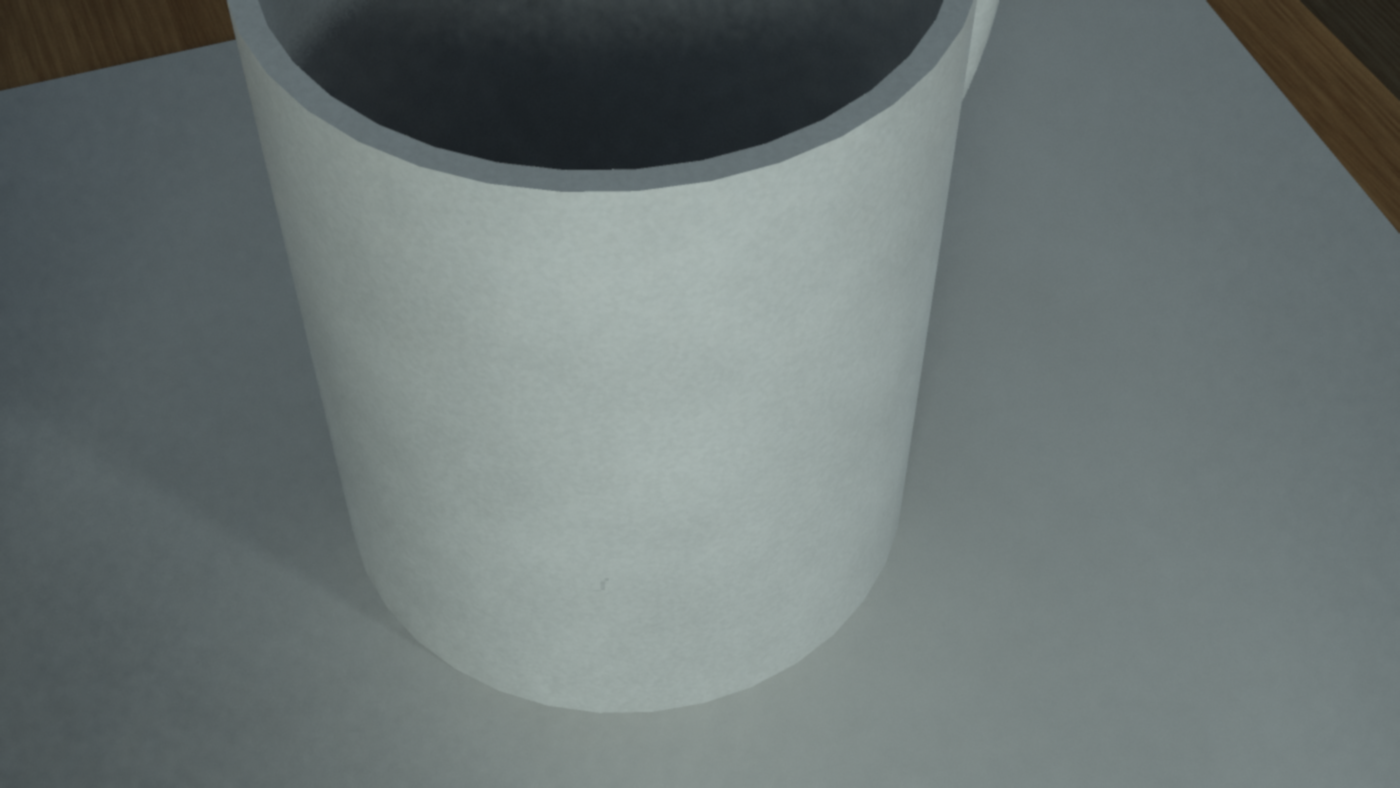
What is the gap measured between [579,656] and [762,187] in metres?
0.085

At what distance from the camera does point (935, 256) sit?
228 millimetres

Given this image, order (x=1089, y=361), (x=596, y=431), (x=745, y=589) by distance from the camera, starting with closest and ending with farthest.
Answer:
(x=596, y=431) < (x=745, y=589) < (x=1089, y=361)

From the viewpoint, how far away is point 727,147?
0.279 meters

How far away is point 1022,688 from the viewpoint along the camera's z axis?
25.9 centimetres

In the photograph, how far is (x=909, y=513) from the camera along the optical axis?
0.277 meters

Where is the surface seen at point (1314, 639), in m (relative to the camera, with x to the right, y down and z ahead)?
(0.087, 0.035, 0.264)

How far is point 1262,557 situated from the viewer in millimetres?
273

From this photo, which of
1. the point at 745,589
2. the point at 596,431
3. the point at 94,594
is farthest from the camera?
the point at 94,594

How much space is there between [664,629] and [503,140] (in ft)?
0.263

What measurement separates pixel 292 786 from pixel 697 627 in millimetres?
58

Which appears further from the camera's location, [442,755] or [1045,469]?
[1045,469]

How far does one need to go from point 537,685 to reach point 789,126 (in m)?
0.087

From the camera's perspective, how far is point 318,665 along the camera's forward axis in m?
0.260

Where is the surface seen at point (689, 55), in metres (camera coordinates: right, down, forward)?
(-0.002, -0.048, 0.268)

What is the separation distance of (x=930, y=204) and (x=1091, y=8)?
0.156 metres

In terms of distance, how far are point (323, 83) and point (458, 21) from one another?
0.087 feet

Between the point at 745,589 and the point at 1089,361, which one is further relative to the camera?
the point at 1089,361

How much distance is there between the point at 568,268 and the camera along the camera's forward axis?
188 millimetres

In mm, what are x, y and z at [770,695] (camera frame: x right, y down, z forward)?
(10, 41, 258)

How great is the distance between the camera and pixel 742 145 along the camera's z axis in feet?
0.910

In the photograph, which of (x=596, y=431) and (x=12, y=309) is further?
(x=12, y=309)

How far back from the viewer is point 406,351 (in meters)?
0.207
